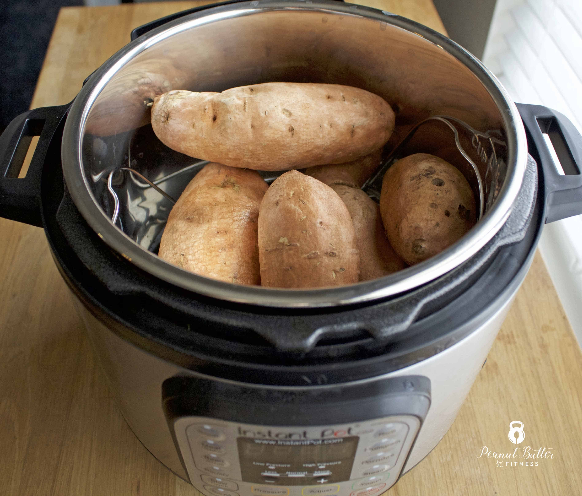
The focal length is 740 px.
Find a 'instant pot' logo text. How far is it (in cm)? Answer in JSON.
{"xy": [292, 433], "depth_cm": 35.7}
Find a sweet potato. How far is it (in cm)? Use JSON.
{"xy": [273, 124], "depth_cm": 46.8}
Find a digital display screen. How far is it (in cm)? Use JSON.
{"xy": [297, 460], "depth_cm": 38.2}
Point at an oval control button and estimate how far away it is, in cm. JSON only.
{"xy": [270, 490], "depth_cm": 41.2}
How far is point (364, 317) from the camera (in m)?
0.34
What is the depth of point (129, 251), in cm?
35.1
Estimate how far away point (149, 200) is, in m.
0.53
